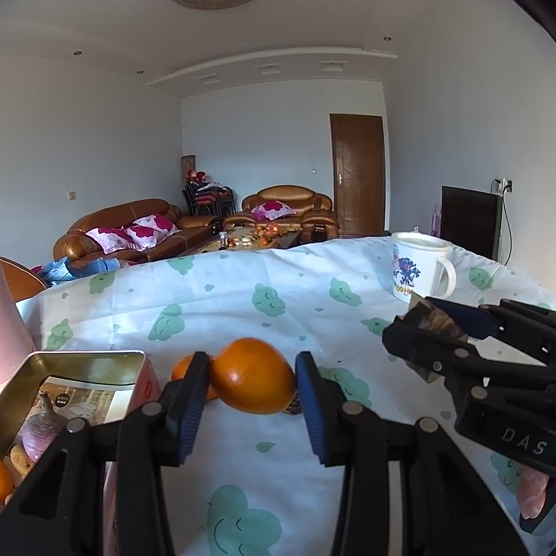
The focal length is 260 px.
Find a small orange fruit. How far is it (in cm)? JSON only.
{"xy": [251, 377], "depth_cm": 10.3}
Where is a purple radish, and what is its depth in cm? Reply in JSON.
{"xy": [44, 421], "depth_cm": 12.6}
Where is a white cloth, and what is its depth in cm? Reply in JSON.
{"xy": [303, 298], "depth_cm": 38.6}
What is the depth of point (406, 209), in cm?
307.5
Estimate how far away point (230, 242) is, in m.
2.02
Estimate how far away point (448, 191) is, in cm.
141.7
